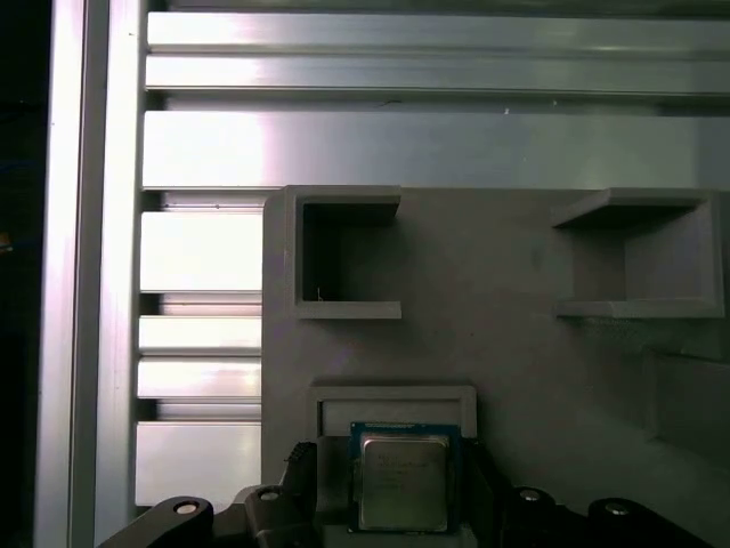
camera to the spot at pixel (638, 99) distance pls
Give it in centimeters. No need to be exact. 18 centimeters
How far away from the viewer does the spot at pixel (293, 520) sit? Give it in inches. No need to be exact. 4 inches
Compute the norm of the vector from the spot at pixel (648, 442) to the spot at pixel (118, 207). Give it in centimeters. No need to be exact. 22 centimeters
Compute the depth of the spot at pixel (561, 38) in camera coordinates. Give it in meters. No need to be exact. 0.18 meters
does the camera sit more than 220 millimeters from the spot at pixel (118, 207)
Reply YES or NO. NO
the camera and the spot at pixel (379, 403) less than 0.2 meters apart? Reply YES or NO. YES
